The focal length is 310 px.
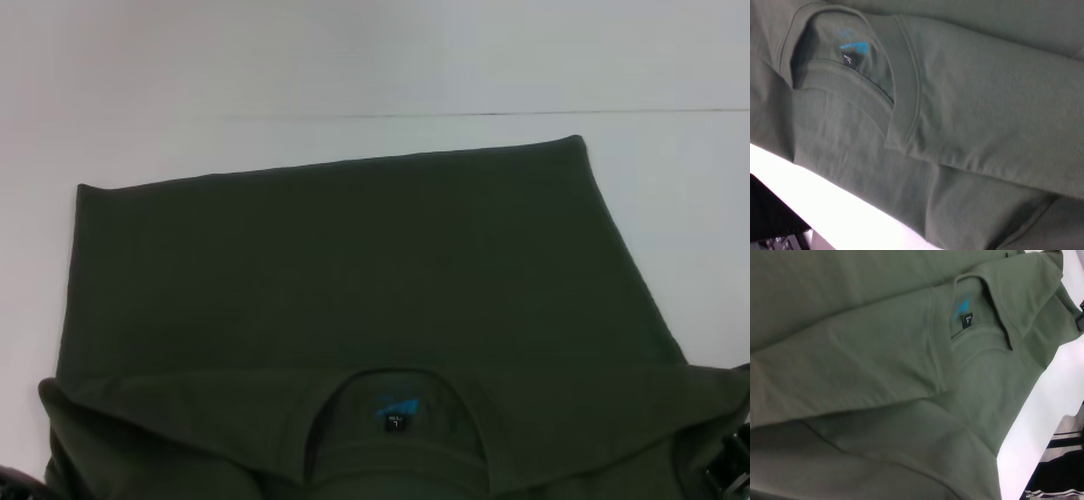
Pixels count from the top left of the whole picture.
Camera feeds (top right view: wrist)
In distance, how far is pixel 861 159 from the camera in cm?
29.4

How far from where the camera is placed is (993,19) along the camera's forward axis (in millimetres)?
222

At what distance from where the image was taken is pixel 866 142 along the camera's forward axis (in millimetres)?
292

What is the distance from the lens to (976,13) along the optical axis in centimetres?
22.9

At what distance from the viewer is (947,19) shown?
24.3cm

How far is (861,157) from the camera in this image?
0.965ft

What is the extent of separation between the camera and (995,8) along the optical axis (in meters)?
0.220
